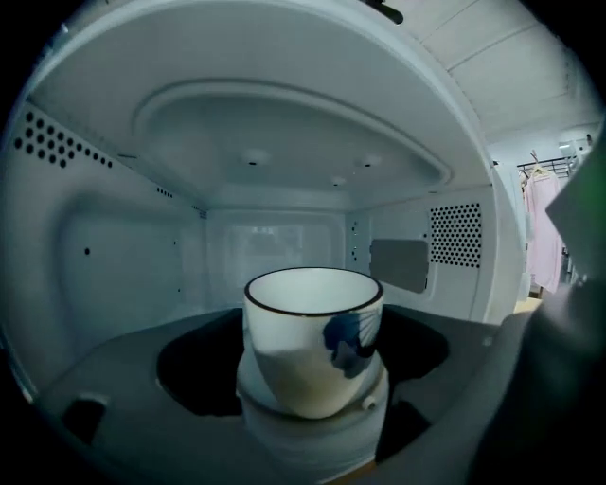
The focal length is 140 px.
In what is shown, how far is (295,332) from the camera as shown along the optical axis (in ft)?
0.208

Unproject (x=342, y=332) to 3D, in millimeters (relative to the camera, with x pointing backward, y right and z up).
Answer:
(-62, 19, -44)

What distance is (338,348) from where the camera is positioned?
0.062 meters

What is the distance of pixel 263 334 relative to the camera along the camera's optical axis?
2.77 inches

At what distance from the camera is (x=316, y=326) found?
62 mm

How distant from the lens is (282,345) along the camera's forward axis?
0.066m

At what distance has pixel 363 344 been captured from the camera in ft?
0.214

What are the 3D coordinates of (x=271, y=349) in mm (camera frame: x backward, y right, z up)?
(-69, -18, -60)

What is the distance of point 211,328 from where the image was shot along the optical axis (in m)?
0.064

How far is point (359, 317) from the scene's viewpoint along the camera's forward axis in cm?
6.5
